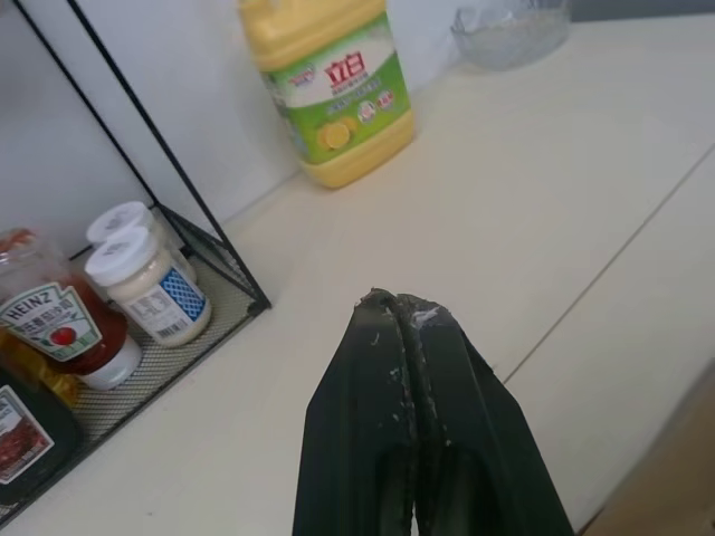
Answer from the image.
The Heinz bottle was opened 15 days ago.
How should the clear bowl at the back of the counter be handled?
Grip it gently by the rim or side, since it may be breakable.
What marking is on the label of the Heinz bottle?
It has a picture of a red tomato below the brand name.
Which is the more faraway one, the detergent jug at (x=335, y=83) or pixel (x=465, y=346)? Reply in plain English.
It's the detergent jug at (x=335, y=83).
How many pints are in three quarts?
Six pints
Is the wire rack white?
No, it's black.
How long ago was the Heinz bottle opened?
It was opened 15 days ago.
